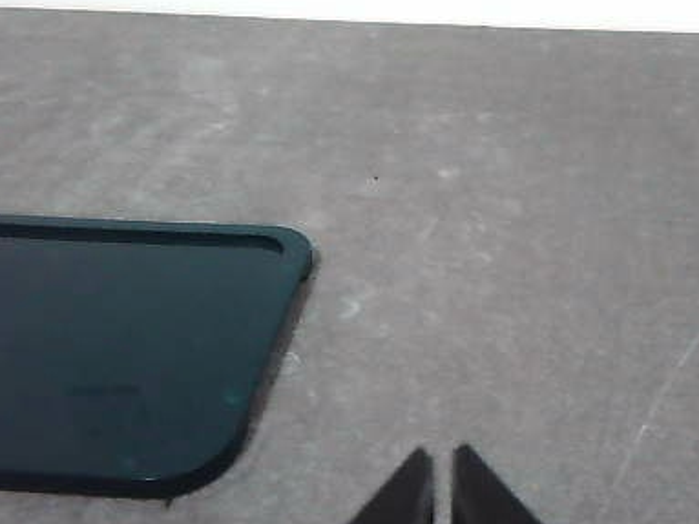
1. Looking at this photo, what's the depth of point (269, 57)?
Estimated at 63.5 centimetres.
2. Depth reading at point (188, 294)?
The camera is 36.3 centimetres from point (188, 294).
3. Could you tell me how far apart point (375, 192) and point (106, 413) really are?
Approximately 19.4 centimetres.
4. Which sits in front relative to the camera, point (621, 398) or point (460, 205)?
Point (621, 398), I think.
